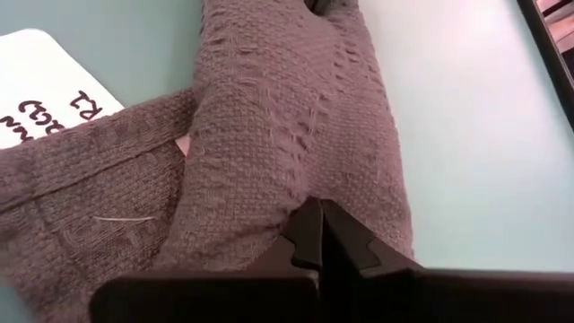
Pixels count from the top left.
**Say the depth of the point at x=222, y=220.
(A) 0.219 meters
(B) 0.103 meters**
B

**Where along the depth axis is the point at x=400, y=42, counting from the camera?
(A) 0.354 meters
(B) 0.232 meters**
B

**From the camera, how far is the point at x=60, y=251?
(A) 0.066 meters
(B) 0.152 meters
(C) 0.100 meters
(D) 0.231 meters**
C

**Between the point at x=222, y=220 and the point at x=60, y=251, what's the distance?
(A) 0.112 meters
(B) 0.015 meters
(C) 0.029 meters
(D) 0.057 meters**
D

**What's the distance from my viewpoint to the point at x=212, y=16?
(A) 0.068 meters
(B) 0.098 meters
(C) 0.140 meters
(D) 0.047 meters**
C

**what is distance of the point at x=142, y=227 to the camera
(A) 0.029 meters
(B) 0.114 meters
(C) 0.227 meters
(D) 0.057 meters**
B

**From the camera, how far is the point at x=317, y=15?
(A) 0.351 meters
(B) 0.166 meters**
B

